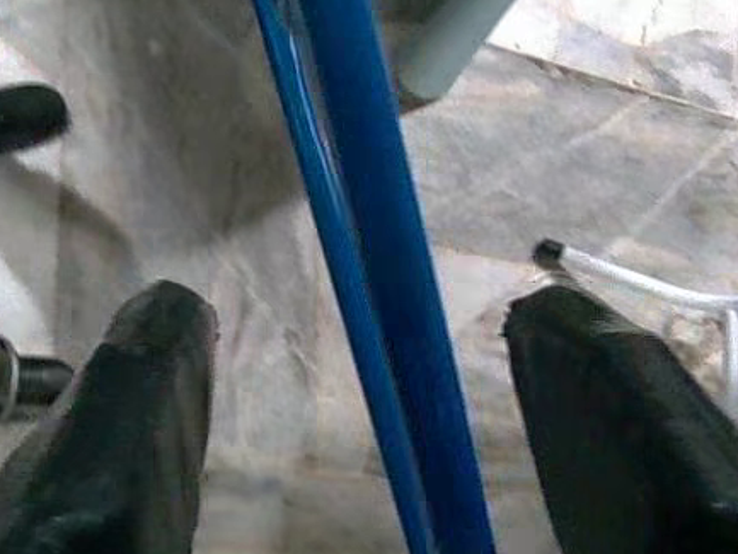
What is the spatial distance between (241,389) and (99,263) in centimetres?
21.0

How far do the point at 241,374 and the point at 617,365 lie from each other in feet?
2.427

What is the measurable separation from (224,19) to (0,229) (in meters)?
0.354

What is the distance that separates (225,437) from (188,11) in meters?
0.497

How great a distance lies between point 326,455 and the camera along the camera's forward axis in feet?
2.666

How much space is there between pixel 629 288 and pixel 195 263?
59.2 cm

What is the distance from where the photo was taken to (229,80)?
82.0cm

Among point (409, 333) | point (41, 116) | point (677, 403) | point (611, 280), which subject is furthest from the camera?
point (611, 280)

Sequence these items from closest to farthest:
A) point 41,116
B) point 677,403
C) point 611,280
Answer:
1. point 677,403
2. point 41,116
3. point 611,280

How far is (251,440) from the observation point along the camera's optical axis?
78.4cm

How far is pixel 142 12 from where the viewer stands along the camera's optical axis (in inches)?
31.26

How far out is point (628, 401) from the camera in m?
0.071

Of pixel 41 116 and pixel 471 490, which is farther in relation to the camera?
pixel 41 116

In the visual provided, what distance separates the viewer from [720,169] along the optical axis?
1.078m

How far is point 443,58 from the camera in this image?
840 millimetres

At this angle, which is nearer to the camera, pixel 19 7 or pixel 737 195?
pixel 19 7

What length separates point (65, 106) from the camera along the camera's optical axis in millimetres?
711

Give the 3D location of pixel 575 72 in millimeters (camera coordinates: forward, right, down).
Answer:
(1007, 285, -284)

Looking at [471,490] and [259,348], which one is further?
[259,348]

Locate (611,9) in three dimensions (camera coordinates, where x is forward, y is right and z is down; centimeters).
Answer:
(104.1, 34.4, -38.2)

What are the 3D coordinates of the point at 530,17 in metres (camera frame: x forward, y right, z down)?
(0.991, 0.220, -0.355)

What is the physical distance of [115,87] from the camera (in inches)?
30.36

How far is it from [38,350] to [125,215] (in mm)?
172
